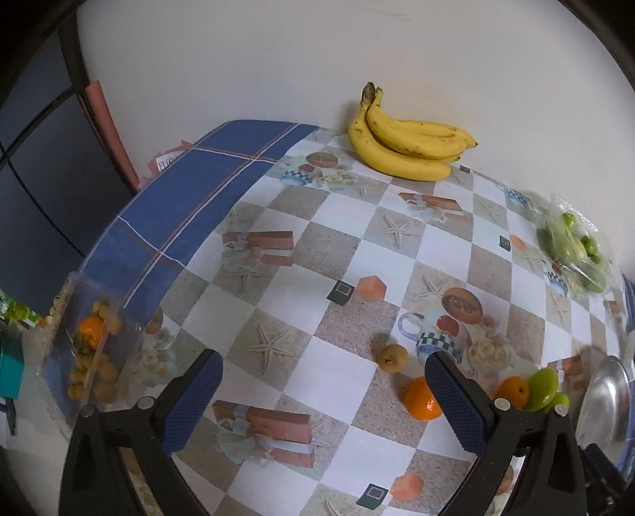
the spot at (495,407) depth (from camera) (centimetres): 6.1
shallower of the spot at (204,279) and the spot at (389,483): spot at (389,483)
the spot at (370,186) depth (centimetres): 32.8
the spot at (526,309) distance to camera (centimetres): 22.2
